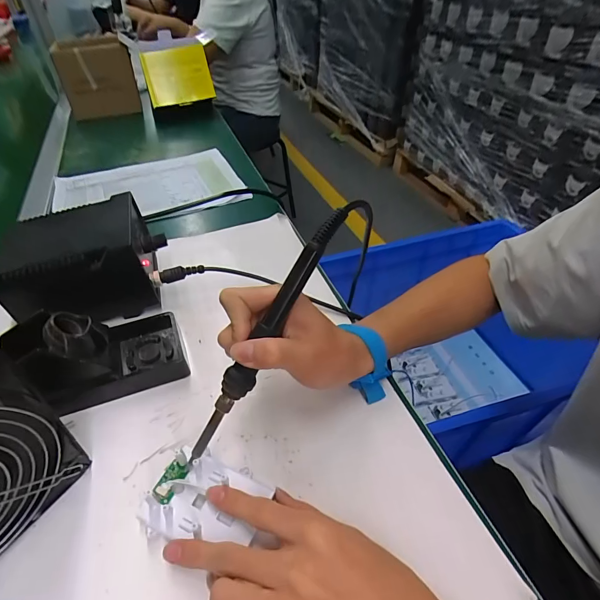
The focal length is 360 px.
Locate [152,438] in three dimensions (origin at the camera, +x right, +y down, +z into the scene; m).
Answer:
(-0.125, 0.118, 0.284)

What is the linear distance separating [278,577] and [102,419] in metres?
0.203

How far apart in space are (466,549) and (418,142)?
1.764 m

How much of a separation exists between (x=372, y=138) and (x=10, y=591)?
2214 millimetres

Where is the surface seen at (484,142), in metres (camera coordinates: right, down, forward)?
(0.647, -0.552, 1.407)

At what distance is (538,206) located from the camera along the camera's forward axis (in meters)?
1.274

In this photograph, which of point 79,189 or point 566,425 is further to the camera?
point 79,189

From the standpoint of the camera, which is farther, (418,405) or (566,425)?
(418,405)

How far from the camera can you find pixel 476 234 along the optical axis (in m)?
0.808

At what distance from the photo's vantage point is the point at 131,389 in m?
0.309

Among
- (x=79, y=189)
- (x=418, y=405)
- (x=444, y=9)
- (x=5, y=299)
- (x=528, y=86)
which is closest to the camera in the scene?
(x=5, y=299)

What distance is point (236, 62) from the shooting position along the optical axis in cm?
115.4

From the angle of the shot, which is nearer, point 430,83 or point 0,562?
point 0,562

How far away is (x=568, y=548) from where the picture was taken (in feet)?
1.111

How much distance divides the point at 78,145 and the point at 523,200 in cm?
135.7

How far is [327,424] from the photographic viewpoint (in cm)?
30.2

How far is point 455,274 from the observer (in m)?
0.401

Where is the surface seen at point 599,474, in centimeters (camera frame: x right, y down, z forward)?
(27.8, 16.6, 34.9)

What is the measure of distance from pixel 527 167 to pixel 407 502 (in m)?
1.327

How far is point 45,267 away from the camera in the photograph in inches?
12.62

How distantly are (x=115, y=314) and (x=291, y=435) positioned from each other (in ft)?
0.763

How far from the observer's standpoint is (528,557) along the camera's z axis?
1.145ft

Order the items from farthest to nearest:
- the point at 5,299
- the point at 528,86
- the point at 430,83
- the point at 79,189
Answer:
the point at 430,83 > the point at 528,86 > the point at 79,189 > the point at 5,299
